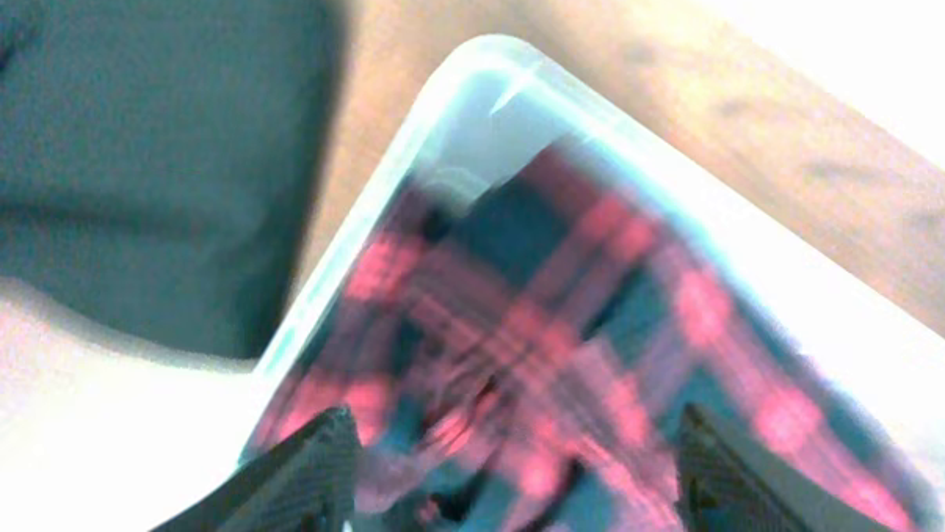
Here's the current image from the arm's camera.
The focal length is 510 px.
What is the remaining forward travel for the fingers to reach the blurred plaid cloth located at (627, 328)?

Looks like 4.4 inches.

